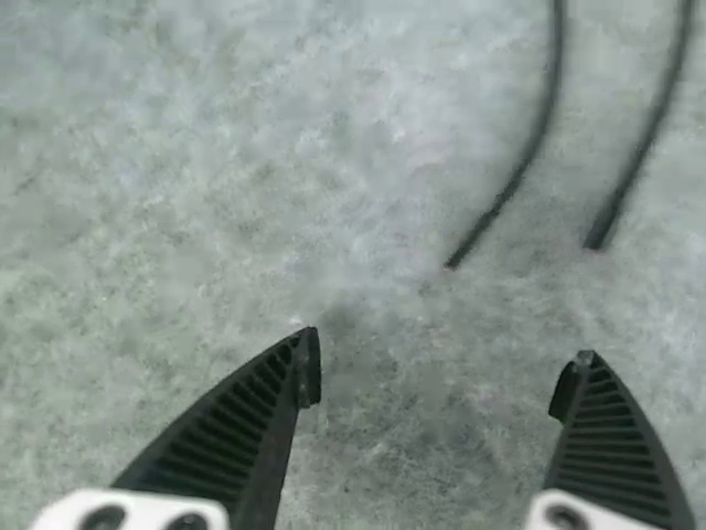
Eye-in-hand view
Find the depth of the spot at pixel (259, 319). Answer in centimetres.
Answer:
13 centimetres
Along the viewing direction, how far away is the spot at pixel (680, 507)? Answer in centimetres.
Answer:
8 centimetres
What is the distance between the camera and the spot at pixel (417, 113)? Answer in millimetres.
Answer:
144 millimetres
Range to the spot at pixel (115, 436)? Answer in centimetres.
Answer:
13 centimetres
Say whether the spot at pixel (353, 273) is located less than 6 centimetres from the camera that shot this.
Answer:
no
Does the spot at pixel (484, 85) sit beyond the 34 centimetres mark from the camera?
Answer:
no
